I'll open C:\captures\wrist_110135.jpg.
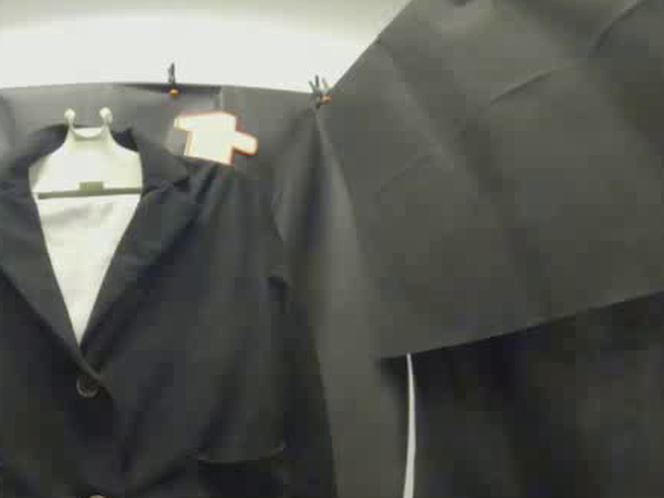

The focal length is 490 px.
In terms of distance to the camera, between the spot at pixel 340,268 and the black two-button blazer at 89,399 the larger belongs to the spot at pixel 340,268.
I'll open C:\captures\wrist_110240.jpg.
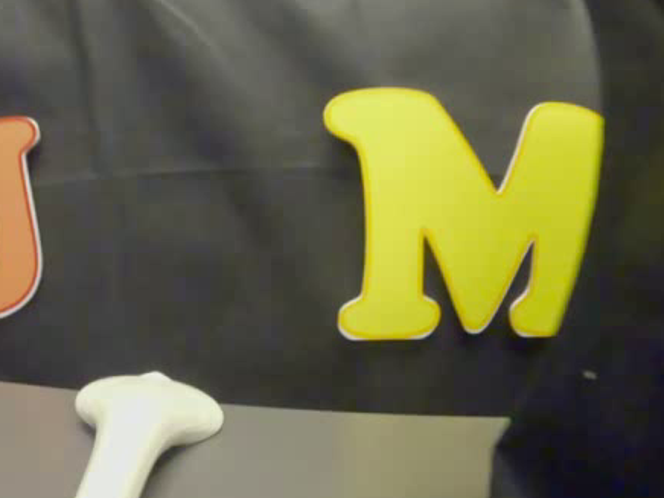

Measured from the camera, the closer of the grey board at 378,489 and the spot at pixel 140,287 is the grey board at 378,489.
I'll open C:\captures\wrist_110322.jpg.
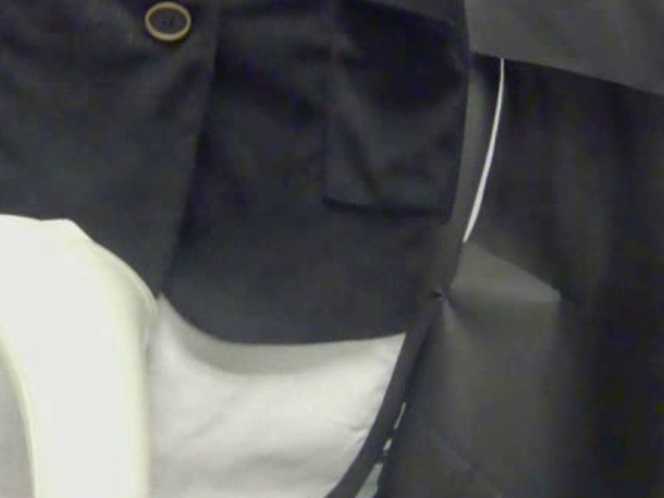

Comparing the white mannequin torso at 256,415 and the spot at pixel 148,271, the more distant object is the white mannequin torso at 256,415.
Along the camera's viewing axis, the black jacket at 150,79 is 0.23 m out.
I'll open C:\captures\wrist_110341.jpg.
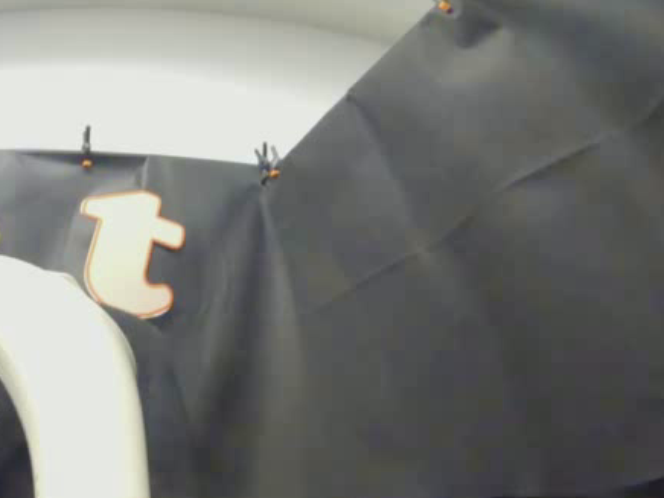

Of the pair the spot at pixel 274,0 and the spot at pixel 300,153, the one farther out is the spot at pixel 274,0.
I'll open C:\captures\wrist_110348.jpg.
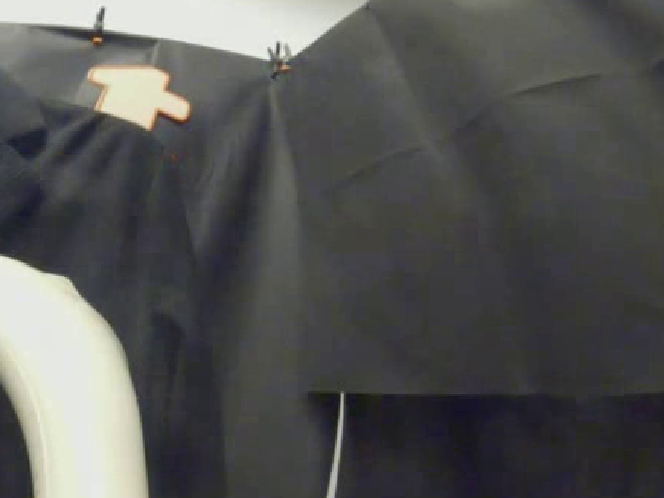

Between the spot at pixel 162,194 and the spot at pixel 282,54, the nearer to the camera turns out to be the spot at pixel 162,194.
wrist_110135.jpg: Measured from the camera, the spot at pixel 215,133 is 1.08 m away.
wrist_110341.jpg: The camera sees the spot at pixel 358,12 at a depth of 1.65 m.
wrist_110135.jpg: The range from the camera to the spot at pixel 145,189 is 0.48 m.
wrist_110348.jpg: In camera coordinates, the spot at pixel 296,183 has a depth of 0.88 m.
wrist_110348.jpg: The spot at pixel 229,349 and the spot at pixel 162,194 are 0.57 m apart.
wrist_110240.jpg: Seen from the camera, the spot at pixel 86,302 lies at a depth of 0.50 m.
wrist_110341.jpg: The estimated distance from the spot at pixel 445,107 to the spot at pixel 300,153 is 0.35 m.
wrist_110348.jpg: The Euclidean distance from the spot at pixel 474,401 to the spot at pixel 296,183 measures 0.51 m.
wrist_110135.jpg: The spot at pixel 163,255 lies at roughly 0.45 m from the camera.
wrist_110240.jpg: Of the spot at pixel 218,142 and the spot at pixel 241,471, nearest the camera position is the spot at pixel 241,471.
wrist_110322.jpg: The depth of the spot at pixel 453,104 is 0.30 m.
